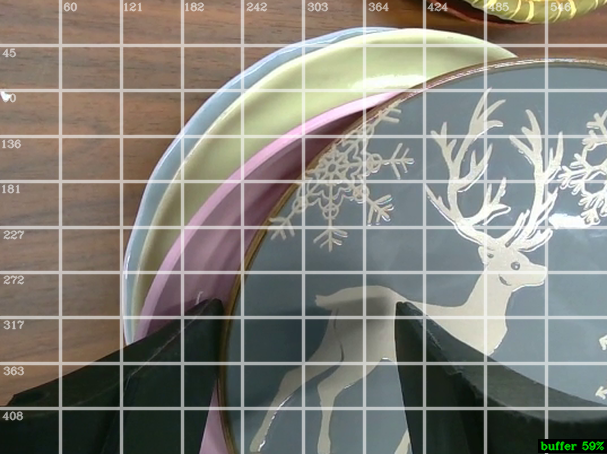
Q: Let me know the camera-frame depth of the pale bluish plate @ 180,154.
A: 14.3 centimeters
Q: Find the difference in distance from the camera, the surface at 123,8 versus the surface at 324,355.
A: 2.3 centimeters
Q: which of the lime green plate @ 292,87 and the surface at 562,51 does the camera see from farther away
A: the surface at 562,51
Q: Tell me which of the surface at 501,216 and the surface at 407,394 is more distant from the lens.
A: the surface at 501,216
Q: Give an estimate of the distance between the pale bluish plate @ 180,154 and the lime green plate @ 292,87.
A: 4.2 centimeters
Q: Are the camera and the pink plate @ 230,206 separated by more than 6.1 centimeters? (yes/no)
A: yes
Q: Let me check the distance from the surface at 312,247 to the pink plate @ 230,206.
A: 3.1 centimeters
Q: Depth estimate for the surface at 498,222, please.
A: 14.8 centimeters
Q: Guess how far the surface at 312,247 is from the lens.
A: 13.9 centimeters
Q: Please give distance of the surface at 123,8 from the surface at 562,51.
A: 21.9 centimeters
